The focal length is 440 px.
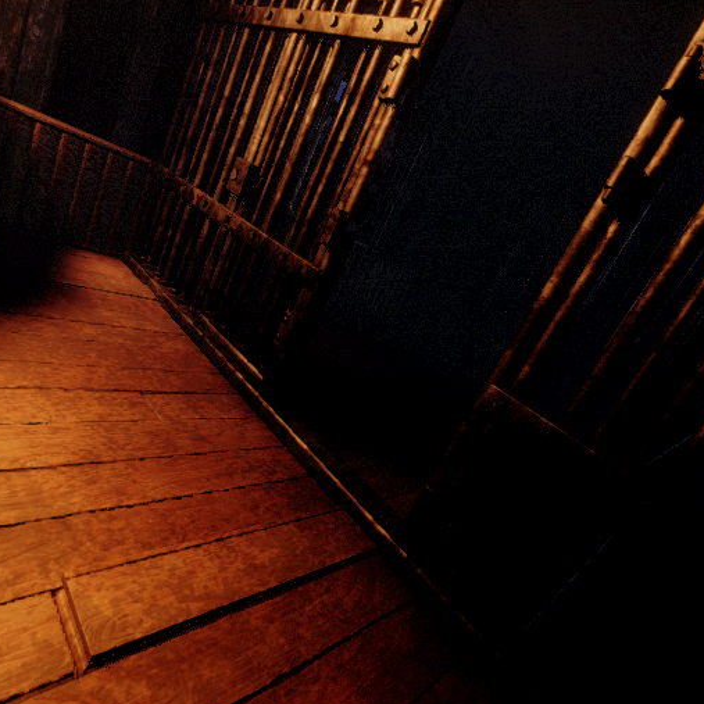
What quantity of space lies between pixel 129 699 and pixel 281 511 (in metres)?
0.86

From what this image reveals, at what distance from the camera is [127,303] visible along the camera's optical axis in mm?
3105

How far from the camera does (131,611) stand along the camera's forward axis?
1.17m

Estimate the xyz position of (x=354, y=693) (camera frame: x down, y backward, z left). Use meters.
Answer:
(0.99, -1.25, -0.01)

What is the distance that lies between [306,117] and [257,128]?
0.43m

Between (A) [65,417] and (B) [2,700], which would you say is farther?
(A) [65,417]

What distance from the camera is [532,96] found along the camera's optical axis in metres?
5.79

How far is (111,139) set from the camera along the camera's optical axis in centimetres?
351

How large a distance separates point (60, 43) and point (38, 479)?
3081 millimetres

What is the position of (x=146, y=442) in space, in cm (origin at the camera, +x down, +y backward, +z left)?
(38, -187, 86)

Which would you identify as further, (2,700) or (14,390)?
(14,390)

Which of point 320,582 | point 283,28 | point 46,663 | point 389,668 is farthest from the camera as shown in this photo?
point 283,28

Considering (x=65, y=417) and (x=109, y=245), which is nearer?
(x=65, y=417)

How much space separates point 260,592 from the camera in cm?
140

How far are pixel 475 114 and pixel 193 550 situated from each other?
6163mm

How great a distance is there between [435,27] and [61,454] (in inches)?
91.3

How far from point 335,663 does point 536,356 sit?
119 cm

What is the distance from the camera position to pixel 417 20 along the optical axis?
202 cm

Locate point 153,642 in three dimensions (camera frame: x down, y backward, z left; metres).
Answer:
(0.76, -1.15, 0.52)

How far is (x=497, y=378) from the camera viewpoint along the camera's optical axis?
5.34ft

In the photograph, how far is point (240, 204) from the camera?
289 centimetres

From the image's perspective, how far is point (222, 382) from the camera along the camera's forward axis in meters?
2.66

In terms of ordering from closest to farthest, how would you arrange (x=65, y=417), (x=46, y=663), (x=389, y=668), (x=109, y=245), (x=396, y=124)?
(x=46, y=663)
(x=389, y=668)
(x=65, y=417)
(x=396, y=124)
(x=109, y=245)
